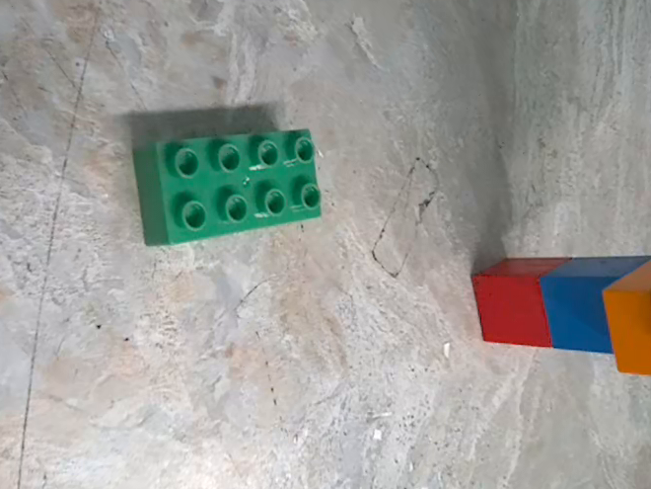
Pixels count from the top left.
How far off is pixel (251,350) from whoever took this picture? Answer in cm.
25.5

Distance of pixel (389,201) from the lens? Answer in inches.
11.9

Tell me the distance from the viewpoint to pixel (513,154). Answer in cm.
36.1

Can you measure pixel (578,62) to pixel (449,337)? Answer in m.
0.192

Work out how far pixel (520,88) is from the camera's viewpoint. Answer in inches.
14.5

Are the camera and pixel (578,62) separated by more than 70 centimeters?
no

